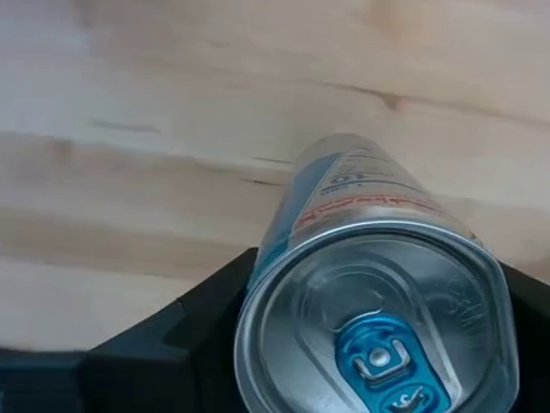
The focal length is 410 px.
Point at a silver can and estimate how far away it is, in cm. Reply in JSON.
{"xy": [376, 346], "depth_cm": 7.1}
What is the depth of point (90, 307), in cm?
24.9
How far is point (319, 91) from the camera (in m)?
0.20
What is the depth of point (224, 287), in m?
0.08
